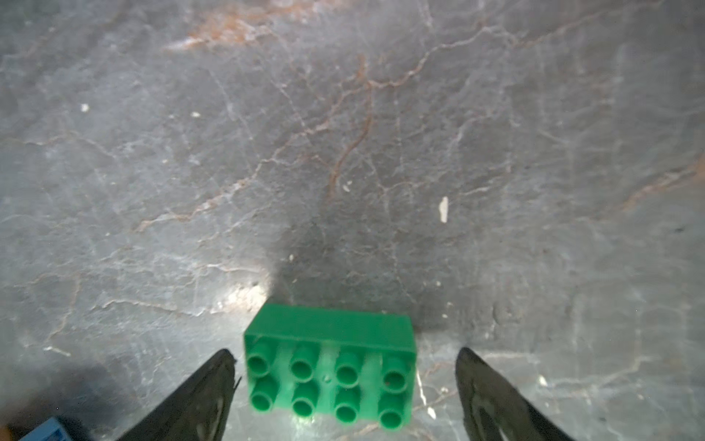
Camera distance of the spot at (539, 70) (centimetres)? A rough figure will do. 8 centimetres
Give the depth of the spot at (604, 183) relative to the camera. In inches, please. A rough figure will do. 3 inches
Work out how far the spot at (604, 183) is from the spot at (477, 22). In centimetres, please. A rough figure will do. 7 centimetres
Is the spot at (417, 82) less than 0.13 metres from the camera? yes
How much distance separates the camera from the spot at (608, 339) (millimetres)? 96 millimetres
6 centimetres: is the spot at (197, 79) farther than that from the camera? yes
